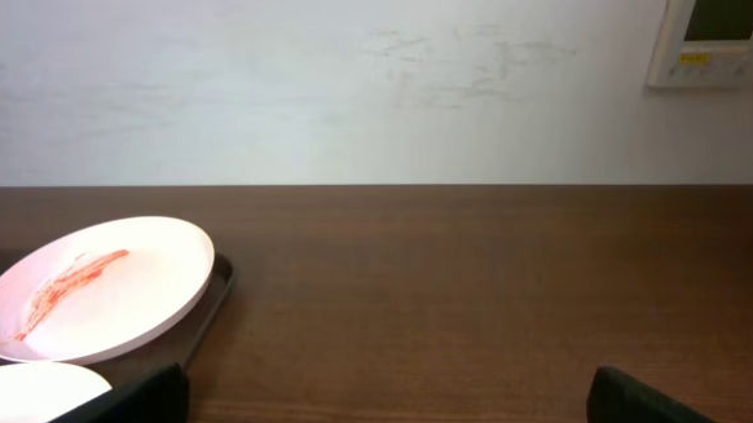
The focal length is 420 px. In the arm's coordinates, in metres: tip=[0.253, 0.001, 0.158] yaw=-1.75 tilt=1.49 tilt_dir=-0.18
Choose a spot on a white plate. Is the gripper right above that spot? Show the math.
White plate: pixel (92, 296)
Spot straight below the gripper: below the image
Gap right in the image ≈ -0.268 m
Gap up in the image ≈ 0.231 m
Image right, in the arm's axes = (cos(yaw), sin(yaw)) = (cos(-1.75), sin(-1.75)) = (-0.178, -0.984)
Image up, in the arm's axes = (-sin(yaw), cos(yaw)) = (0.984, -0.178)
Move = gap right × image right + gap up × image up = -0.268 × (-0.178, -0.984) + 0.231 × (0.984, -0.178) = (0.275, 0.223) m
Goal = tip + move = (0.253, 0.001) + (0.275, 0.223) = (0.528, 0.224) m
Distance to move = √(0.275² + 0.223²) = 0.354 m
Lined up (within 0.02 m)? 0.354 ≥ 0.02, so no
